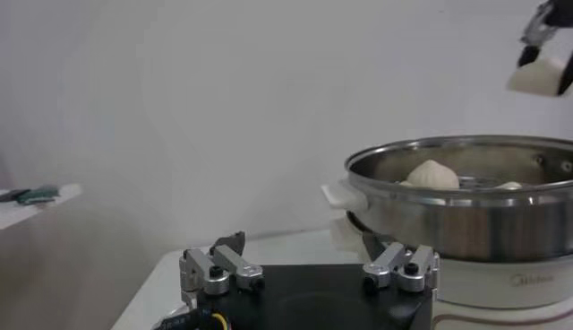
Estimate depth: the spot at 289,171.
It's 70.3 centimetres away.

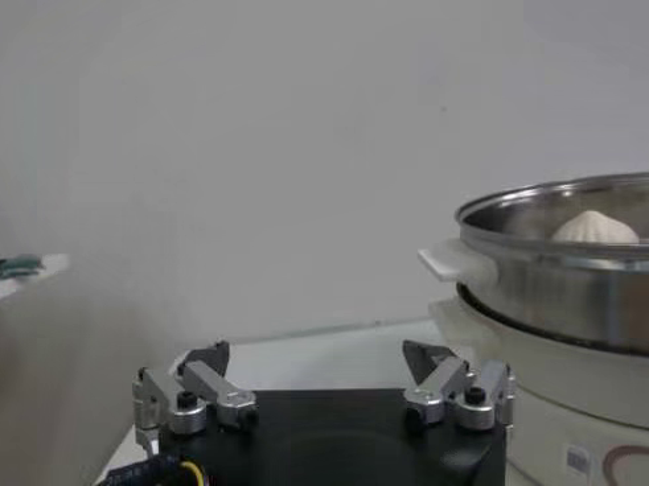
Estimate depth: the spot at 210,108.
It's 65.7 centimetres away.

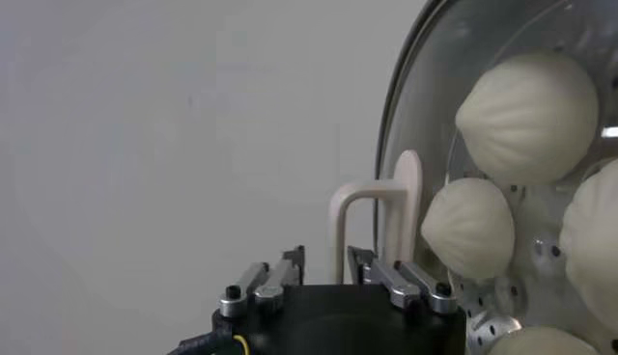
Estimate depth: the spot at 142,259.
It's 47.7 centimetres away.

